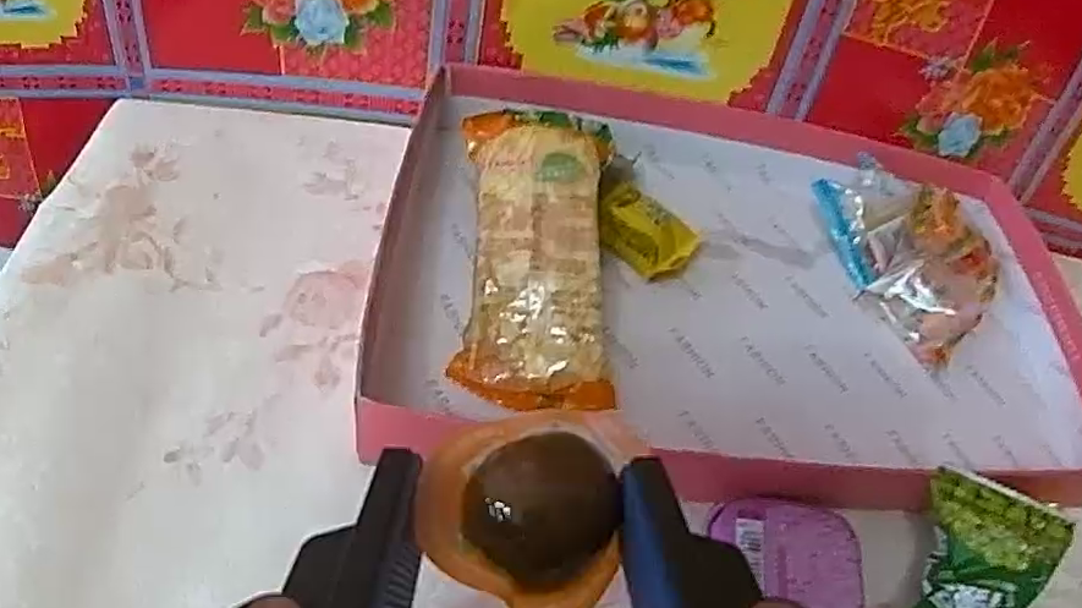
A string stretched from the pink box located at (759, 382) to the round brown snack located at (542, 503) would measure 158 millimetres.
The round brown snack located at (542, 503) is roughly 23 millimetres across.
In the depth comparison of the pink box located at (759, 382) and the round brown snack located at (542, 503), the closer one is the round brown snack.
